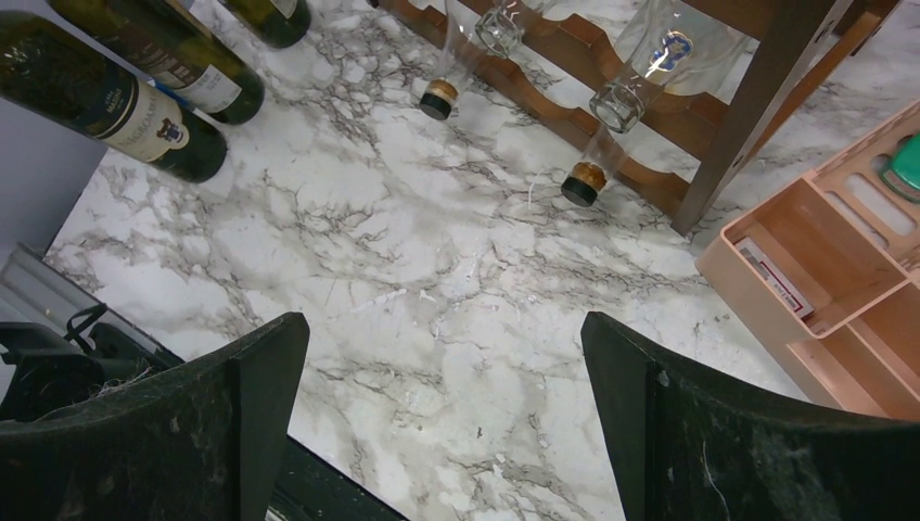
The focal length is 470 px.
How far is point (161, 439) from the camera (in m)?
0.077
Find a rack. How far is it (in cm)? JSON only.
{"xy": [719, 130], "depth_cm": 23.6}
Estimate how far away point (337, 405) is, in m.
0.435
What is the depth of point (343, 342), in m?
0.448
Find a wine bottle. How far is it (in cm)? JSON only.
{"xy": [62, 80], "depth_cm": 37.9}
